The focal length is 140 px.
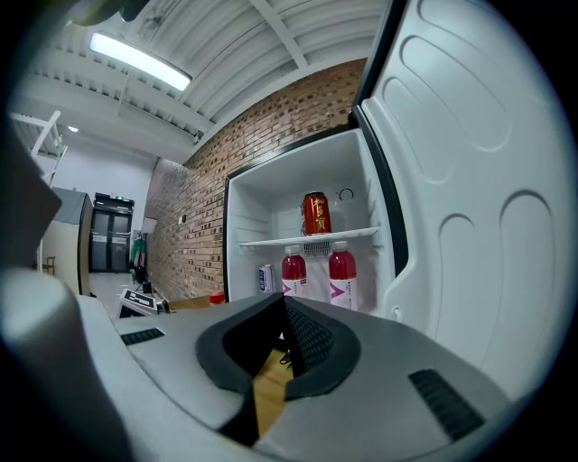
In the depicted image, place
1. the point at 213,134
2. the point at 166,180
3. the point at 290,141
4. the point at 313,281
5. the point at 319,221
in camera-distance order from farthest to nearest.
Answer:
1. the point at 166,180
2. the point at 213,134
3. the point at 290,141
4. the point at 313,281
5. the point at 319,221

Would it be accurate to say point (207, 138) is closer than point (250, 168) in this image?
No

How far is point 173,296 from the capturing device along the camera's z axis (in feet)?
5.268

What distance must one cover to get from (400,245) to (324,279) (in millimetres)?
320

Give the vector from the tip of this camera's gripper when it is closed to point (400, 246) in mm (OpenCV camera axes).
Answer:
(143, -31, 34)

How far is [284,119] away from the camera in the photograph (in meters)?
0.834

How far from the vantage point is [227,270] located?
34.8cm

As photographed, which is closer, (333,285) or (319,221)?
(333,285)

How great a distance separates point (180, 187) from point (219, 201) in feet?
4.195

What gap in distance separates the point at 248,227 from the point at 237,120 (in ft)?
4.511

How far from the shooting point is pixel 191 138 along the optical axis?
1564 millimetres

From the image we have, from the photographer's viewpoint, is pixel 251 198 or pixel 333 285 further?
pixel 251 198

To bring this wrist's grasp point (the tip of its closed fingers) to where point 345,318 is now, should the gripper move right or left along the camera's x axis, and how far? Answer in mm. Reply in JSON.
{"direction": "right", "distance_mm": 41}

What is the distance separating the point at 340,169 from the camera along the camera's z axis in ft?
1.142

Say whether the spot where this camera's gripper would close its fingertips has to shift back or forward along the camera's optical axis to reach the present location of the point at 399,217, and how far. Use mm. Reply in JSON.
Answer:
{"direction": "forward", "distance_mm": 30}

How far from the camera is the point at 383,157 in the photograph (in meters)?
0.145

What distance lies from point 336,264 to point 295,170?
0.873 feet

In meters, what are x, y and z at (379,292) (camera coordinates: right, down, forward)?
(0.207, 0.147, 0.264)

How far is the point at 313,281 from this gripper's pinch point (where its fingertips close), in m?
0.368

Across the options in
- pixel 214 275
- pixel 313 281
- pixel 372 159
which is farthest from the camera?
pixel 214 275

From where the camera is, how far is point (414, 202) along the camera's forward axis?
0.114 metres

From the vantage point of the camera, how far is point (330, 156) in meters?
0.299

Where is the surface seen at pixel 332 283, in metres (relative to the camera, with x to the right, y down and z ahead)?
(0.098, 0.126, 0.292)

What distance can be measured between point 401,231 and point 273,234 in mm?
437

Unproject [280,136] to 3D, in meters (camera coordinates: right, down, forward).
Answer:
(-0.065, -0.636, 0.835)

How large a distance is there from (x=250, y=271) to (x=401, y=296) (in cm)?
38.7

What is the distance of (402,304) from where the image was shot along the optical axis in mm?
97
